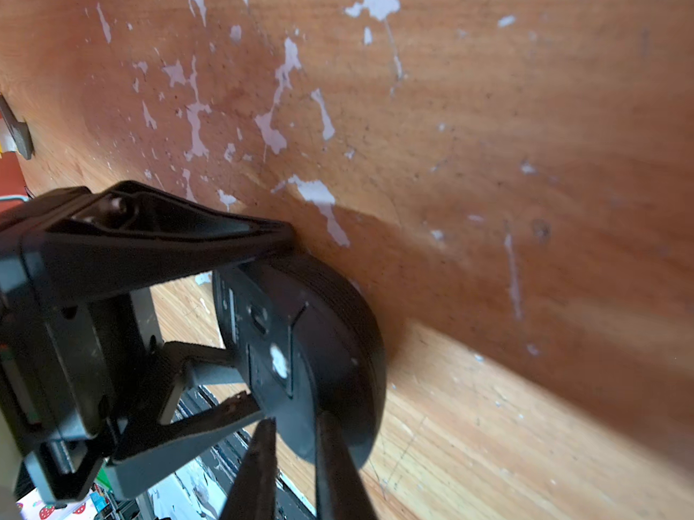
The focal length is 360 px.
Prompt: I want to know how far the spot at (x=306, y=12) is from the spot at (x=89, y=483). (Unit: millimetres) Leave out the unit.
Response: 179

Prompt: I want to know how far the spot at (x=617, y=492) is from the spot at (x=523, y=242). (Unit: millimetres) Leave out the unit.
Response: 61

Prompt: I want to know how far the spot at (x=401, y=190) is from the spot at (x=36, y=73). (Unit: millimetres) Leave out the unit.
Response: 380

